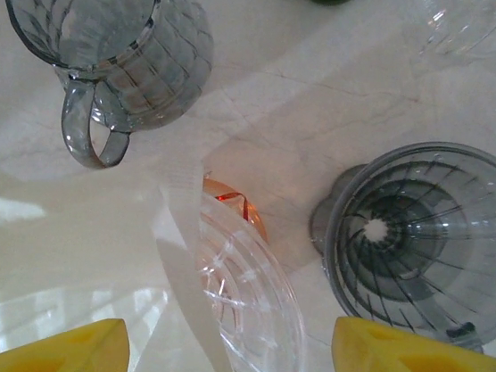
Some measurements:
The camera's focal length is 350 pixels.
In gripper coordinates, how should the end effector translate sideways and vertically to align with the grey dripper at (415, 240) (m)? 0.125m to the right, then 0.051m down
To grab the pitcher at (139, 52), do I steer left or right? left
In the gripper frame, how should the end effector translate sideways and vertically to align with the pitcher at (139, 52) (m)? 0.043m to the left, then 0.064m up
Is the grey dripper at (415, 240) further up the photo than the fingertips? yes
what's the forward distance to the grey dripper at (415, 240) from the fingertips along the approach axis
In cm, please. 12.9cm
